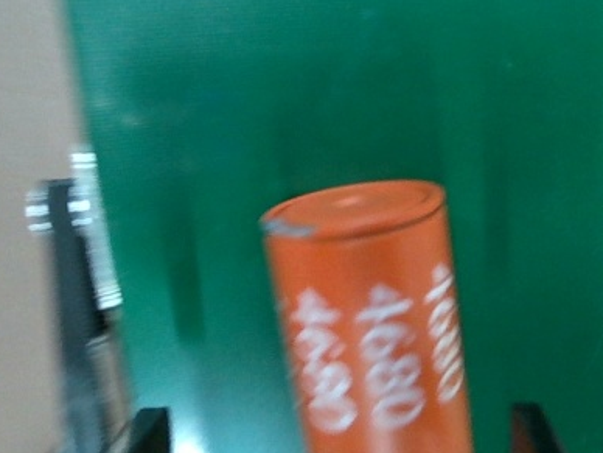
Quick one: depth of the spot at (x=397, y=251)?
That's 14 cm.
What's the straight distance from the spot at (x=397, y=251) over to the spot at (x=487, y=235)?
My estimate is 5 cm.
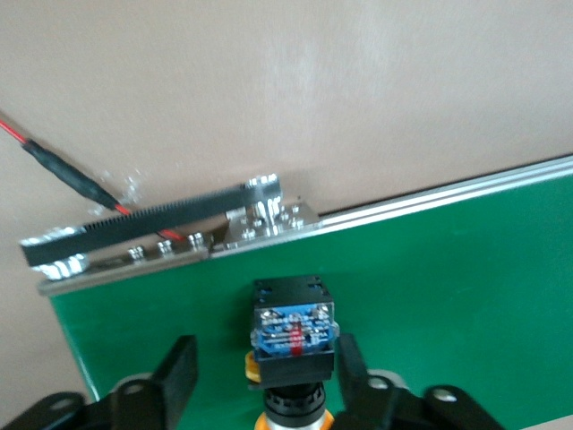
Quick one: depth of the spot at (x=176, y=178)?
That's 22 cm.
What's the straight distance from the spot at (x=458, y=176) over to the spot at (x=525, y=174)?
My estimate is 6 cm.
